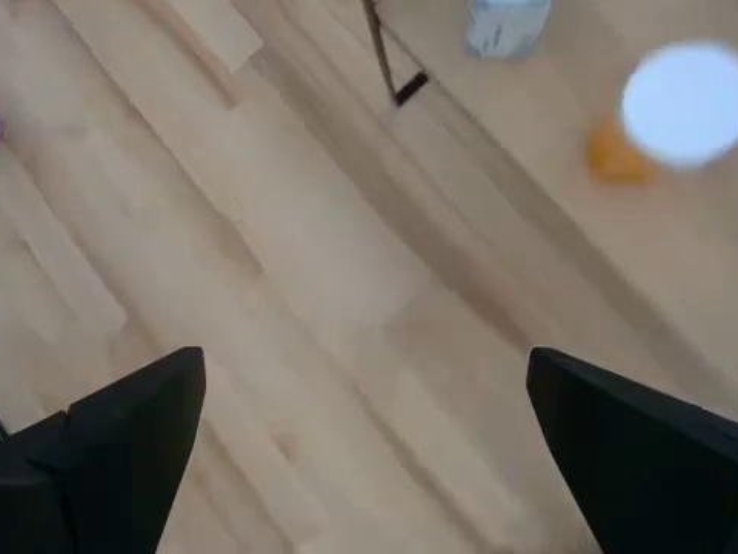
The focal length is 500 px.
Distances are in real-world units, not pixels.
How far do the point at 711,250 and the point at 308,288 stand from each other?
0.291 m

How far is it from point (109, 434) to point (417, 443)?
389 millimetres

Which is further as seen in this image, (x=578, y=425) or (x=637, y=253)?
(x=637, y=253)

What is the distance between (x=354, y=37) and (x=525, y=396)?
34.0cm

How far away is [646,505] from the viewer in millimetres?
77

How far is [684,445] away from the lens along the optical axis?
0.229 ft

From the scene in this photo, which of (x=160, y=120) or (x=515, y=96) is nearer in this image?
(x=515, y=96)

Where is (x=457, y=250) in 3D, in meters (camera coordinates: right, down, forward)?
(0.073, -0.022, 0.426)

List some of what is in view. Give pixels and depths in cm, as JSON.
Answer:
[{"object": "orange bottle", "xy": [683, 106], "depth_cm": 20.4}]

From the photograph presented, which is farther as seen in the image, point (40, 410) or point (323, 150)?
point (40, 410)

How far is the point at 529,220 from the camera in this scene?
1.371 ft

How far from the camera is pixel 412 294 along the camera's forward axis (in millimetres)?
430

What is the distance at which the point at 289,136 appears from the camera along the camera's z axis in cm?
45.0

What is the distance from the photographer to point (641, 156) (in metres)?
0.218

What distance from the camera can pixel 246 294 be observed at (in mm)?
453

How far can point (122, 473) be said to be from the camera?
0.068m

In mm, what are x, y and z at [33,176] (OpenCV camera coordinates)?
(-354, -106, 494)

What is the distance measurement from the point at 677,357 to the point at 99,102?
569mm
